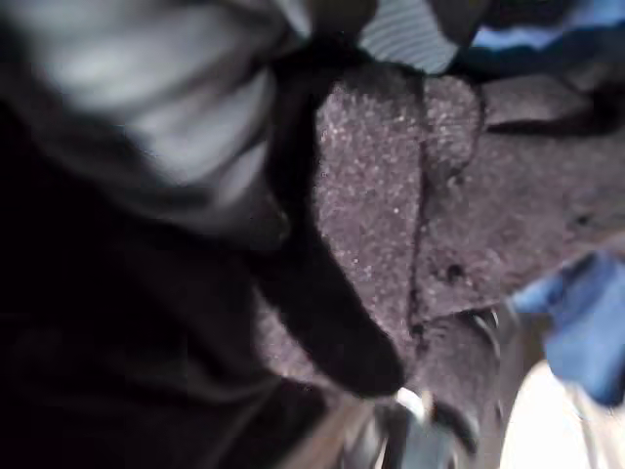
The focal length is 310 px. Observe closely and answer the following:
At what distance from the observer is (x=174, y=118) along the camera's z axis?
0.06 meters

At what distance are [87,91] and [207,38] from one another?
22 mm

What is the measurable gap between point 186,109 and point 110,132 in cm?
2.8

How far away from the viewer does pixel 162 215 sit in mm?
71

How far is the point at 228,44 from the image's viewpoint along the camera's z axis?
2.08 inches

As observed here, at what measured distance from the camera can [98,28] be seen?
50mm

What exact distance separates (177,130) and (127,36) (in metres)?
0.02

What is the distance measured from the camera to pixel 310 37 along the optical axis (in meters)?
0.07

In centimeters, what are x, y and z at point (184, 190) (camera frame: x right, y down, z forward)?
(-2.5, -1.3, 6.9)

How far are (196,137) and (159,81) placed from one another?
0.038 ft

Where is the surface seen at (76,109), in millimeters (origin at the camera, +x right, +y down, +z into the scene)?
(-39, -25, 55)

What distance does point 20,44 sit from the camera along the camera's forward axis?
2.37 inches

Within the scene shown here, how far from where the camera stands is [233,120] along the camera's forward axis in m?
0.06

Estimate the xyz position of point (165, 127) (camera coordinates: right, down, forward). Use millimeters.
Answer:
(-25, -23, 59)

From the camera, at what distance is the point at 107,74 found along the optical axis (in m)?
0.05

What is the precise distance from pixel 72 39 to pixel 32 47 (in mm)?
20

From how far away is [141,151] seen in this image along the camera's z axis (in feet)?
0.23
